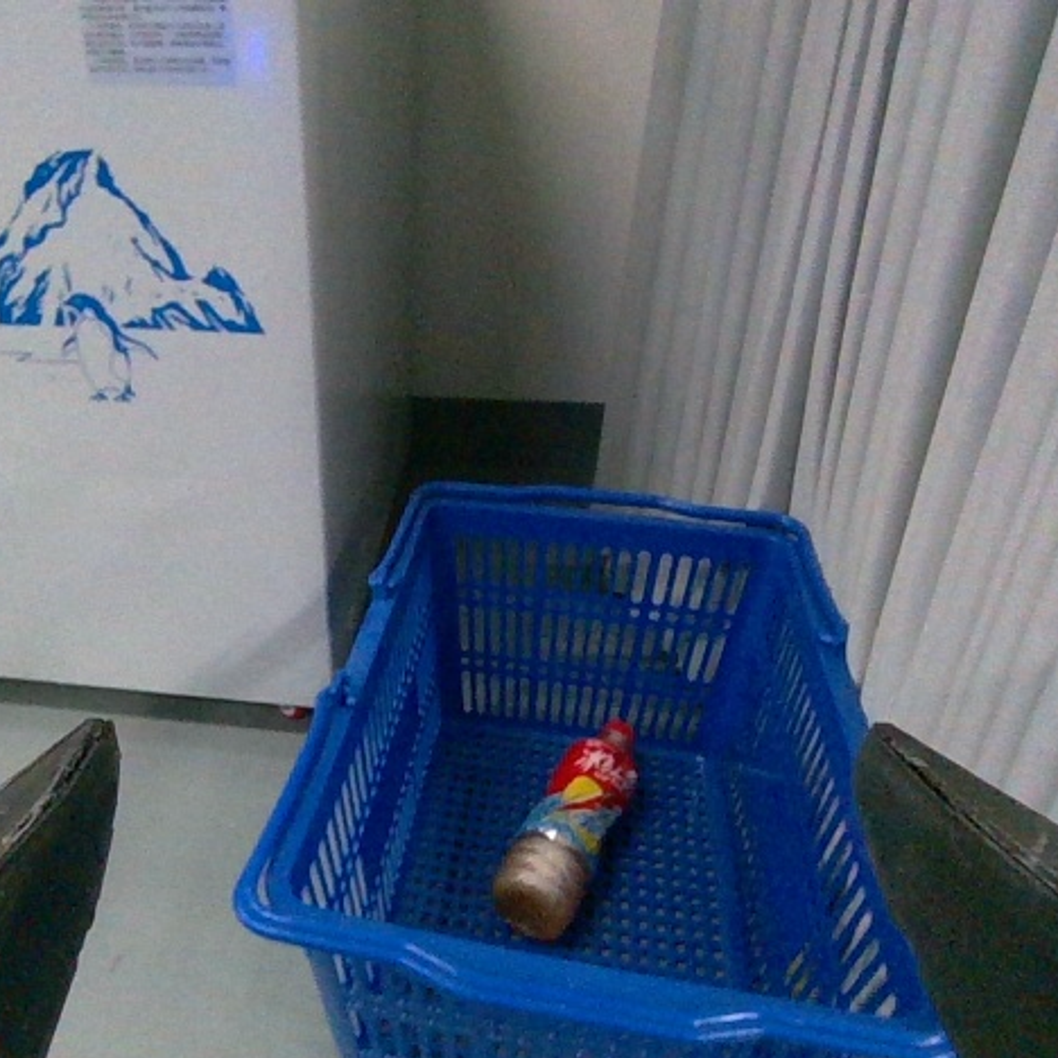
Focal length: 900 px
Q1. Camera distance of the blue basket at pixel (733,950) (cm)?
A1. Maybe 63.3 centimeters.

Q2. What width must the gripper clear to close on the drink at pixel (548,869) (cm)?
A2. Just about 5.2 centimeters.

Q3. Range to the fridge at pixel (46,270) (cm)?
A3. The fridge at pixel (46,270) sits about 59.7 centimeters away.

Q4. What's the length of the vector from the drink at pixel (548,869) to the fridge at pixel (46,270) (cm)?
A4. It comes to 53.8 centimeters.

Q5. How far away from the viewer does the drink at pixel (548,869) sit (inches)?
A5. Its depth is about 25.2 inches.

